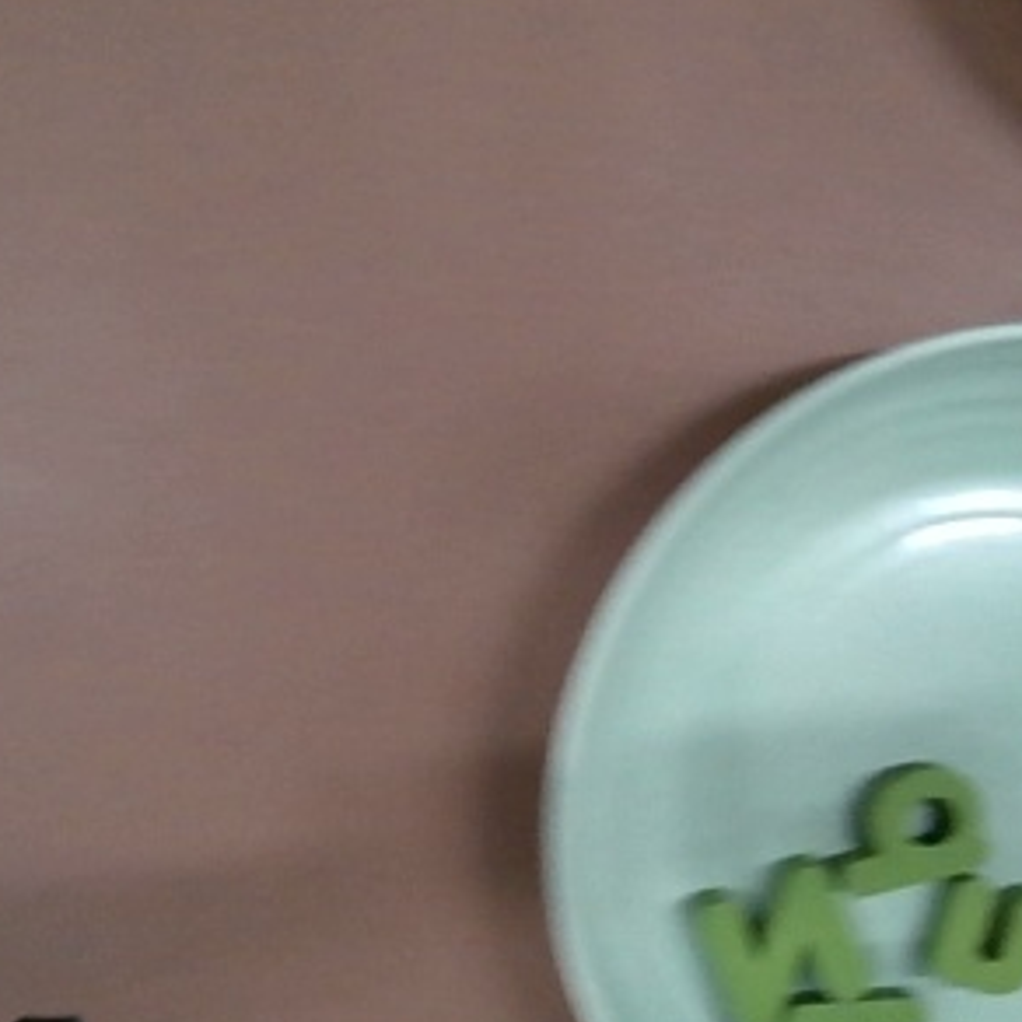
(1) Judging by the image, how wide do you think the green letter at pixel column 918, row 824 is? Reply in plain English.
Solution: Side to side, the width of the green letter at pixel column 918, row 824 is about 0.026 m.
